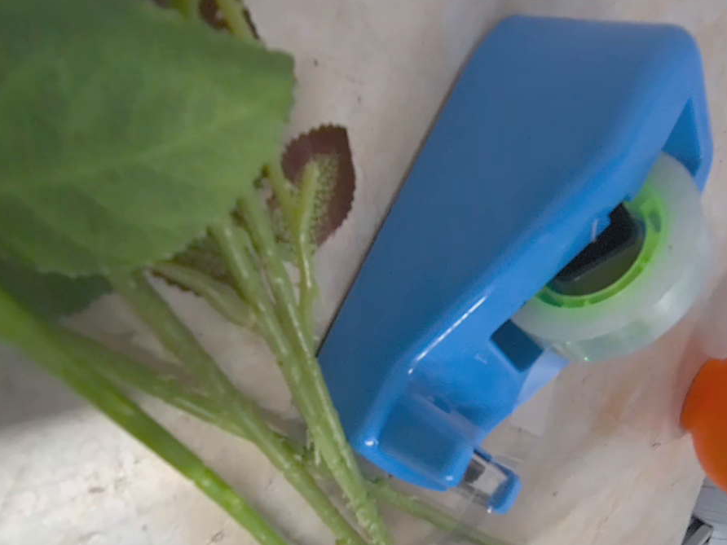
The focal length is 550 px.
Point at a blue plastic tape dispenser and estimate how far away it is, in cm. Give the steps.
Location: (540, 252)
Edges: (425, 486), (661, 25)
Span in pixels = √((661 - 425)² + (486 - 25)²) = 518 px
True span ≈ 10.8 cm
Distance = focal length × true span / span in pixels = 550 × 10.8 / 518 = 11.5 cm
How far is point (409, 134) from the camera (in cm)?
13.5
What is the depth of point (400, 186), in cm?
13.9
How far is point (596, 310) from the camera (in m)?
0.12
